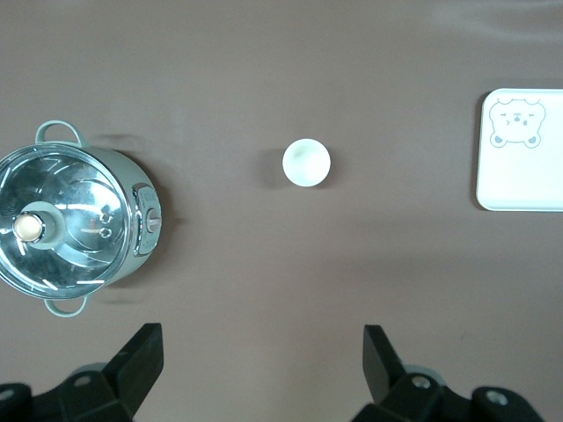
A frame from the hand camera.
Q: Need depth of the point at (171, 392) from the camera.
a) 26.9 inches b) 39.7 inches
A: a) 26.9 inches
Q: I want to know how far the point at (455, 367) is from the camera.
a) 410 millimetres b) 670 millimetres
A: b) 670 millimetres
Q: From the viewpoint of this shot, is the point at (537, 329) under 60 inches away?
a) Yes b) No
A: a) Yes
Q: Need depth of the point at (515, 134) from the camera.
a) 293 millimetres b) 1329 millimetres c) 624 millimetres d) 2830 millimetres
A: c) 624 millimetres
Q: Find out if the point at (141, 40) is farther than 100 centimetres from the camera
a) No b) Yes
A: a) No
